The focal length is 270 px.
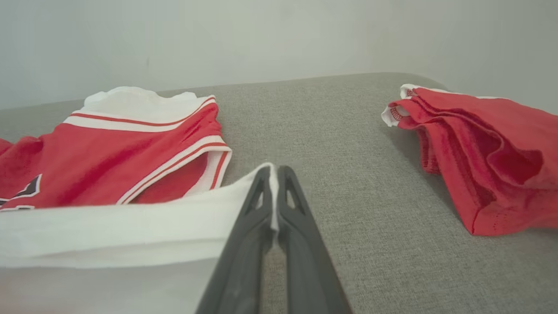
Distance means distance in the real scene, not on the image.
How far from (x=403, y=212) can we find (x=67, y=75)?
640 mm

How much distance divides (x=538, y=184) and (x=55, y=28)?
695 millimetres

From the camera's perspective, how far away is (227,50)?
1.746 feet

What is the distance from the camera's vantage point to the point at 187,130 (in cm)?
24.1

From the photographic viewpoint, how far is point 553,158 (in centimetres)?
14.8

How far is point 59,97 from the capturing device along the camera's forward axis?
548mm

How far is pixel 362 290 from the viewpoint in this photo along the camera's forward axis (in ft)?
0.477

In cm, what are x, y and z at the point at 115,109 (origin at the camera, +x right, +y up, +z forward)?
(-16.6, 4.9, 27.6)

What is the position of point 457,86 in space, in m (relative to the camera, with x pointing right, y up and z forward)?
(0.413, 0.162, 0.608)

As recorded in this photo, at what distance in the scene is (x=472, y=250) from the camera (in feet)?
0.532

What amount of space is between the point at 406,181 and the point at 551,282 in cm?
10.5

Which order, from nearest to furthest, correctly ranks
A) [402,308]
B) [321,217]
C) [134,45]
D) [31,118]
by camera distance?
[402,308] → [321,217] → [31,118] → [134,45]

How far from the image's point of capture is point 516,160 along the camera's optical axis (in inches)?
6.27

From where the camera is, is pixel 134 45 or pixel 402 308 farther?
pixel 134 45

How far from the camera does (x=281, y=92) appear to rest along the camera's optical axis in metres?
0.359

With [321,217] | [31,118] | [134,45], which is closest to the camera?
[321,217]

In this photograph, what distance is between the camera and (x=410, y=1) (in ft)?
1.665

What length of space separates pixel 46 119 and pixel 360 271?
0.372 m

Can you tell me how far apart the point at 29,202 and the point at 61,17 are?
1.524ft

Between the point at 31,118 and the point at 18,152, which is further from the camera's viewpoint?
the point at 31,118

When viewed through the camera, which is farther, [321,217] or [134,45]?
[134,45]

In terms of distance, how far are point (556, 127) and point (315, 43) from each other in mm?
416

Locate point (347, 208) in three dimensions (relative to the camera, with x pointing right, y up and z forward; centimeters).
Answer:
(4.9, -3.6, 18.9)
